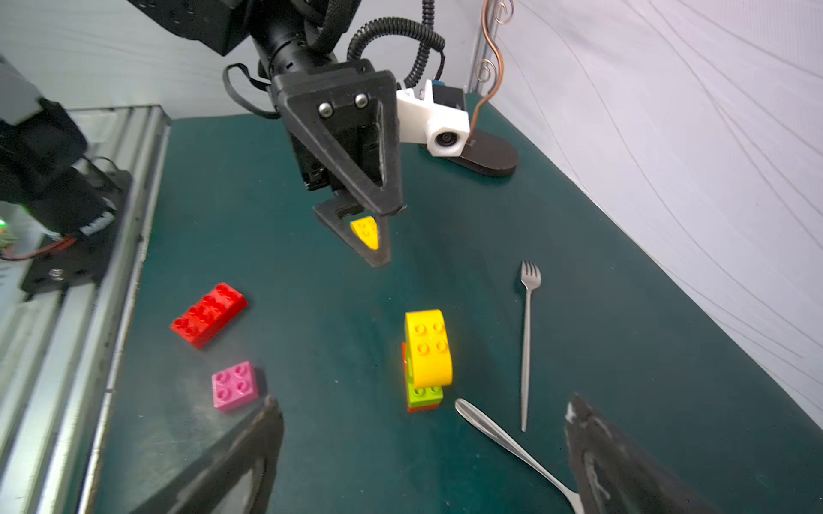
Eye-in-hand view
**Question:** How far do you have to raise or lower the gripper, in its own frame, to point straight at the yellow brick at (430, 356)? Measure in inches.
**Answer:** 3.8 inches down

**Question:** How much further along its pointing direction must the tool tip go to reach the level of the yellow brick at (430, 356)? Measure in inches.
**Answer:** 4.8 inches

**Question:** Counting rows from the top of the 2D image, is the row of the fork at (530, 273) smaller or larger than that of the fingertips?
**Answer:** smaller

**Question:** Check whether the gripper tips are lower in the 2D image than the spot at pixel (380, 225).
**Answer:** yes

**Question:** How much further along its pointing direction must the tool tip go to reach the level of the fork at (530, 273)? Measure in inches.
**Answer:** 12.0 inches

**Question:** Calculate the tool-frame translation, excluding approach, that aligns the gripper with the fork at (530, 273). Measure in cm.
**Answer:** 16.1 centimeters to the right and 12.7 centimeters down

